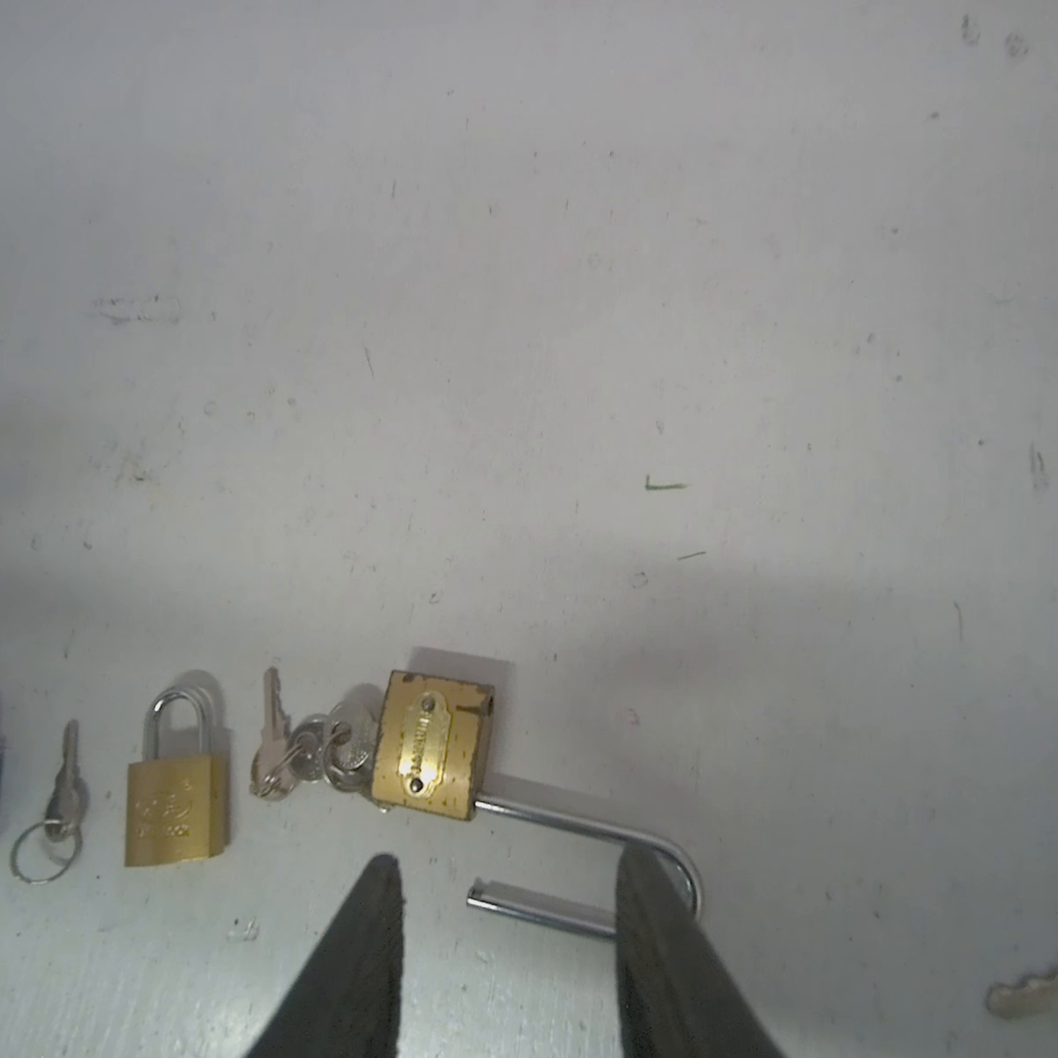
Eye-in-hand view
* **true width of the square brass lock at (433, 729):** 26 millimetres
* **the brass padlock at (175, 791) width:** 26 millimetres
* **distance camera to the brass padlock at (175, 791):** 152 millimetres
